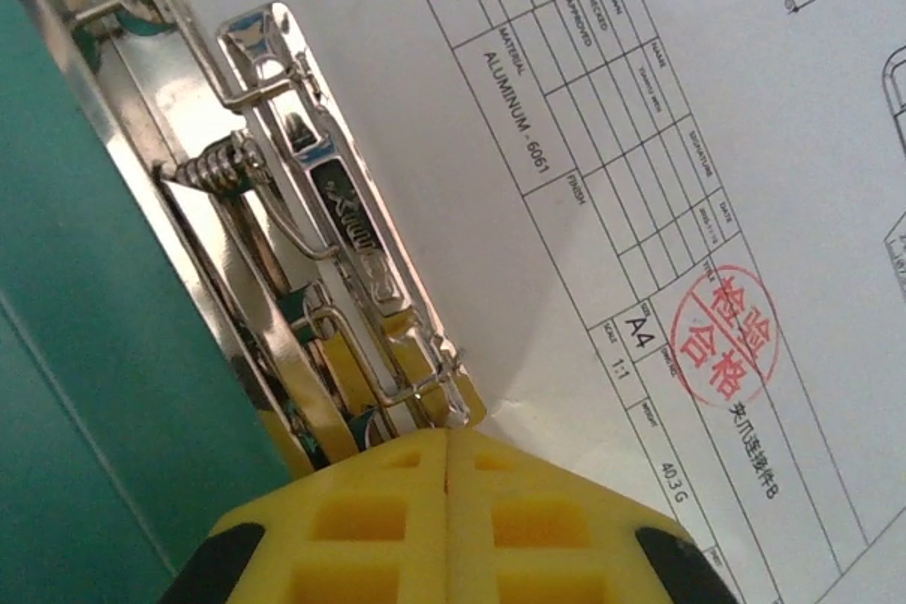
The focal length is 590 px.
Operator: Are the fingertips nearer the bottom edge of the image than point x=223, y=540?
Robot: No.
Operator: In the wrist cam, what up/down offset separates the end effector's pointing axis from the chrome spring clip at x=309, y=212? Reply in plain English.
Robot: Offset is 1.6 inches up.
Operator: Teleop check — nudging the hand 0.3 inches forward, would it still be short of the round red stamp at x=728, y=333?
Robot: Yes.
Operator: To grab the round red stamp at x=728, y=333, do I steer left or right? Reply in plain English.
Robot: Right, judging by the image.
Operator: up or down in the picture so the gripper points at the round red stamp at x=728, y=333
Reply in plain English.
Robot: Should be up.
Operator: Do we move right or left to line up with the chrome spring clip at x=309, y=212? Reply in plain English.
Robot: Easy: left.
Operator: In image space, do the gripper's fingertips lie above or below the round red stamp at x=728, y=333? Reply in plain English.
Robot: In the picture, the gripper's fingertips are below the round red stamp at x=728, y=333.
